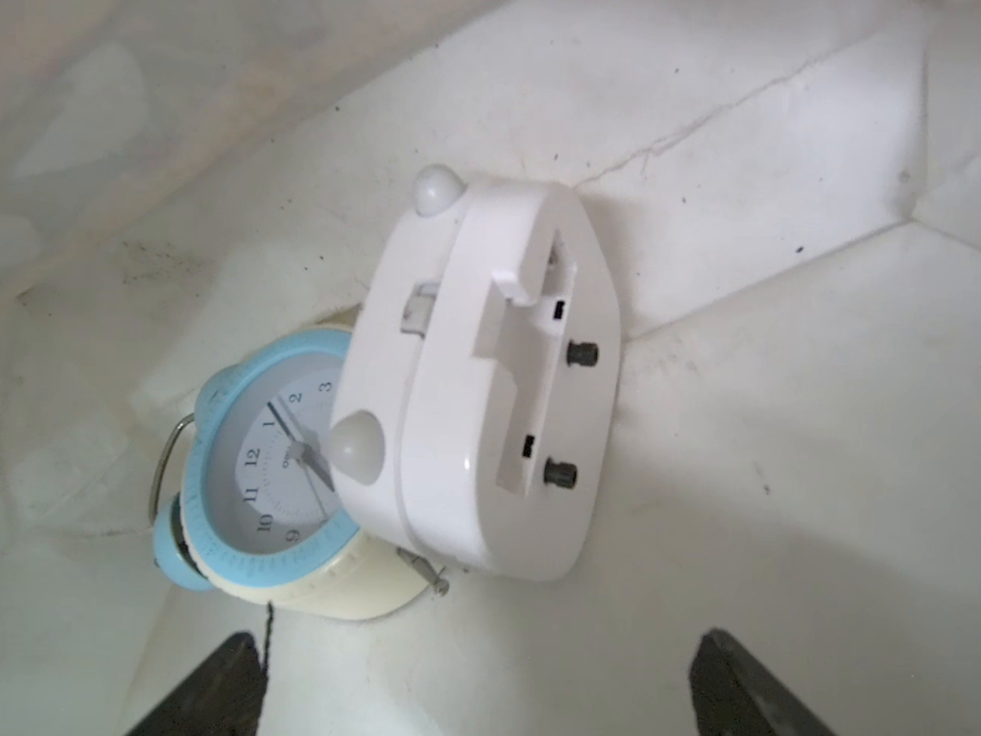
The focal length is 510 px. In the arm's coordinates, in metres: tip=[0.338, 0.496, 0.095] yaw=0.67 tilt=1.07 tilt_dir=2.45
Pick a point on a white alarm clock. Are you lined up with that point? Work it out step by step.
White alarm clock: at (491, 397)
Going straight down, the gripper lands at: (561, 690)
Gap right in the picture ≈ 0.006 m, after correcting for the viewing angle (in raw pixels, the point is left of the landing spot)
Gap up in the picture ≈ 0.048 m
Picture right, in the arm's axes = (cos(yaw), sin(yaw)) = (cos(0.67), sin(0.67)) = (0.784, 0.621)
Picture up, in the arm's axes = (-sin(yaw), cos(yaw)) = (-0.621, 0.784)
Move = gap right × picture right + gap up × picture up = 0.006 × (0.784, 0.621) + 0.048 × (-0.621, 0.784) = (-0.025, 0.041) m
Goal = tip + move = (0.338, 0.496) + (-0.025, 0.041) = (0.313, 0.537) m
Distance to move = √((-0.025)² + 0.041²) = 0.048 m
Lined up (within 0.02 m)? 0.048 ≥ 0.02, so no
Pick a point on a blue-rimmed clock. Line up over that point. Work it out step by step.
Blue-rimmed clock: at (263, 493)
Going straight down, the gripper lands at: (561, 690)
Gap right in the picture ≈ -0.072 m
Gap up in the picture ≈ 0.044 m
Picture right, in the arm's axes = (cos(yaw), sin(yaw)) = (cos(0.67), sin(0.67)) = (0.784, 0.621)
Picture up, in the arm's axes = (-sin(yaw), cos(yaw)) = (-0.621, 0.784)
Move = gap right × picture right + gap up × picture up = -0.072 × (0.784, 0.621) + 0.044 × (-0.621, 0.784) = (-0.084, -0.010) m
Goal = tip + move = (0.338, 0.496) + (-0.084, -0.010) = (0.254, 0.486) m
Distance to move = √((-0.084)² + (-0.010)²) = 0.085 m
Lined up to begin with (within 0.02 m)? 0.085 ≥ 0.02, so no
